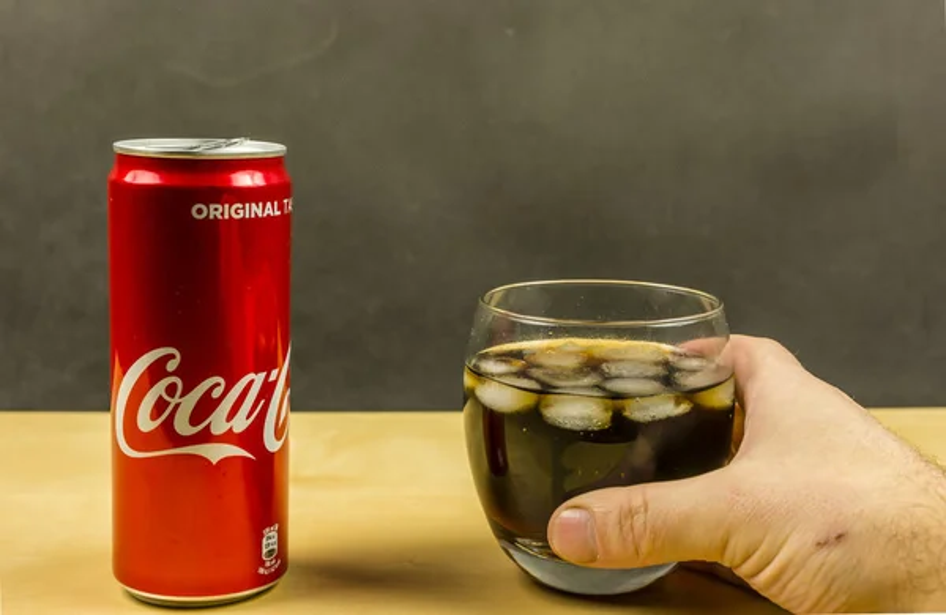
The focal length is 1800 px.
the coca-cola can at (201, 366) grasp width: 0.06 m
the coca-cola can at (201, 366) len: 0.15 m
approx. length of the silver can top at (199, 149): 0.05 m
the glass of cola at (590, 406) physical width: 0.08 m
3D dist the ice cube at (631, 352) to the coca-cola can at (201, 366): 0.14 m
